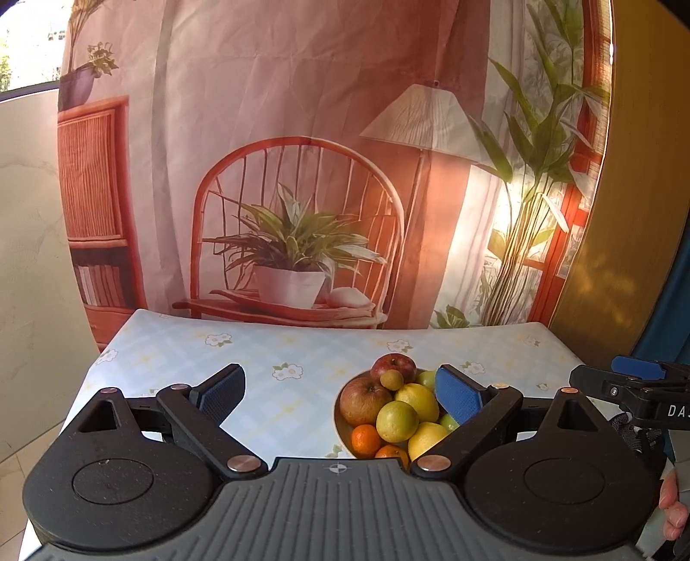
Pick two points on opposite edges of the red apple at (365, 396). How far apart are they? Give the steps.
Actual span ≈ 5.9 cm
Edge pixels: (347, 422), (376, 381)
Span in the image = √((376 − 347)² + (422 − 381)²) = 50 px
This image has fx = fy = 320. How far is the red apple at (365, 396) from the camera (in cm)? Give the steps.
Distance from the camera = focal length × actual span ÷ span in the image = 320 × 5.9 ÷ 50 = 37.8 cm
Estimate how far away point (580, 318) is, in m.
0.710
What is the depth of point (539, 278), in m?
0.695
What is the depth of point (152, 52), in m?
0.376
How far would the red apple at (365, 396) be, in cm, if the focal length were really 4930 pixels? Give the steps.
Distance from the camera = focal length × actual span ÷ span in the image = 4930 × 5.9 ÷ 50 = 581.7 cm
